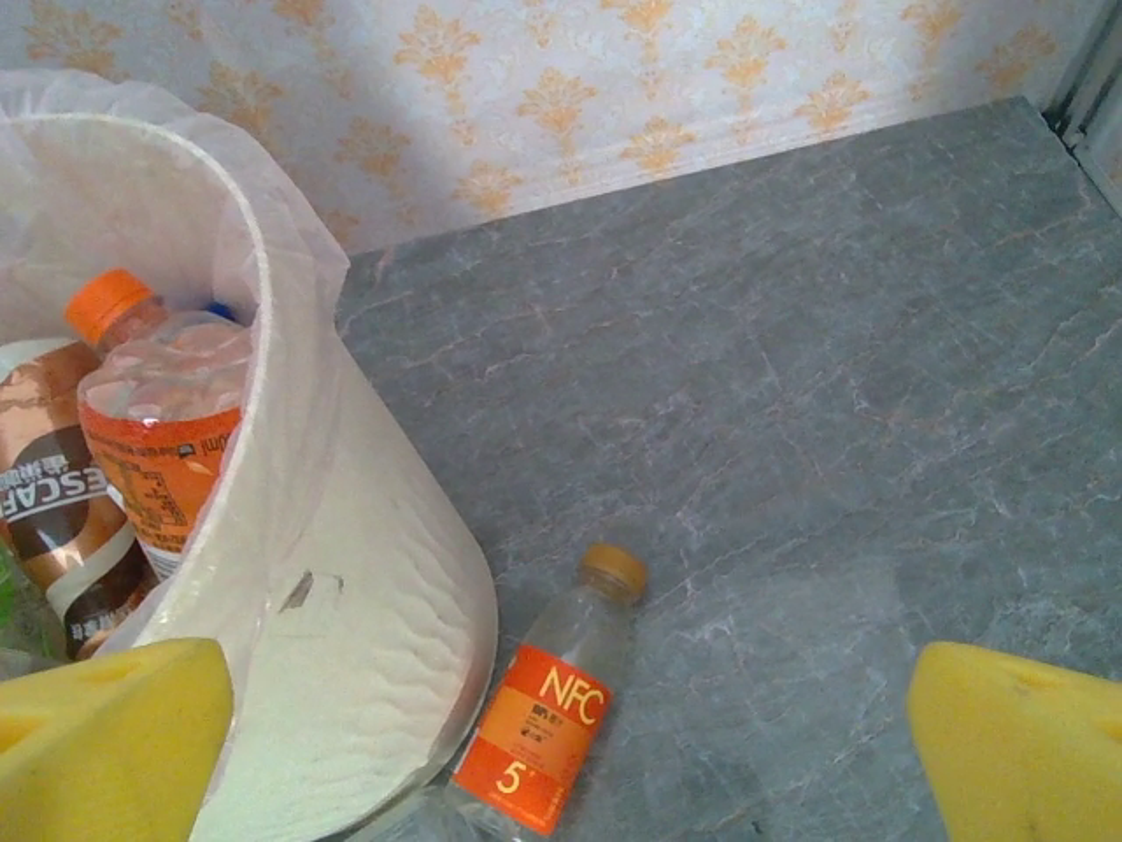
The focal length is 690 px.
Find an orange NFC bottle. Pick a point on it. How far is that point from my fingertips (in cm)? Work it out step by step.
Where the fingertips would meet: pixel (570, 673), depth ≈ 9.3 cm
Orange NFC bottle: pixel (547, 702), depth ≈ 34.9 cm
Ahead = object depth - fingertip depth = 34.9 - 9.3 = 25.6 cm
Right of the fingertips ≈ -1.1 cm
Down from the fingertips ≈ 11.1 cm
Total distance = √(ahead² + right² + down²) = √(25.6² + (-1.1)² + 11.1²) = 27.9 cm
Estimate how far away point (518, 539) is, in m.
0.456
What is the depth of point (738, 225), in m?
0.547
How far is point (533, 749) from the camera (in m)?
0.338
